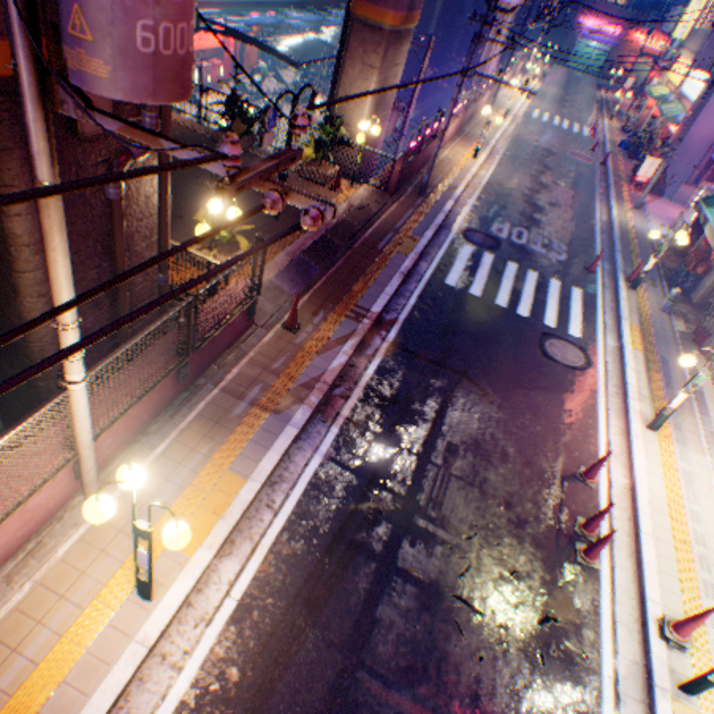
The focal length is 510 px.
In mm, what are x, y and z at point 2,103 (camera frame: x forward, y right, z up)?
(5323, -3795, 2694)

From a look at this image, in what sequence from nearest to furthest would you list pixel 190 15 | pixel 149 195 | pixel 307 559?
pixel 190 15 → pixel 307 559 → pixel 149 195

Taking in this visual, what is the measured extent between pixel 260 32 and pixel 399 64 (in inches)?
1470

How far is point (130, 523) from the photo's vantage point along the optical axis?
679 centimetres

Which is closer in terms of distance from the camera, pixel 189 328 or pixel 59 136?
pixel 59 136

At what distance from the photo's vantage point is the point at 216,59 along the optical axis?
43632mm

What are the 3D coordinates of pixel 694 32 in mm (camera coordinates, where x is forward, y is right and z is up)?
(34197, 21160, 20385)

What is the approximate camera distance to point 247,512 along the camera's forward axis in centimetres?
763

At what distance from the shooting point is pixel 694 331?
15874 millimetres

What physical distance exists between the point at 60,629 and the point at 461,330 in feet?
34.7

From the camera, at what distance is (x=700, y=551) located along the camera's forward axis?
926 centimetres

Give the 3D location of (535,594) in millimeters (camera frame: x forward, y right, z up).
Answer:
(7920, 2772, -3723)

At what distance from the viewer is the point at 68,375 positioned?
5.35m

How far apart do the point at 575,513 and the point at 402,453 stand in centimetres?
334

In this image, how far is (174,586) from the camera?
249 inches

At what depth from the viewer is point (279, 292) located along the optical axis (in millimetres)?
11851

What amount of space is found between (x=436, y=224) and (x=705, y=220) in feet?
26.2

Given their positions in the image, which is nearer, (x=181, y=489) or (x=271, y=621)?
(x=271, y=621)

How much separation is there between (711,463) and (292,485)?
9.27 meters

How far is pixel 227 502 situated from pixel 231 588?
1.24m

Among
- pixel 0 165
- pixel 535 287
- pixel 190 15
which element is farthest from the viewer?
pixel 535 287

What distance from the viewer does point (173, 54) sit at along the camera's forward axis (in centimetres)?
314

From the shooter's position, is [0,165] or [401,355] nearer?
[0,165]
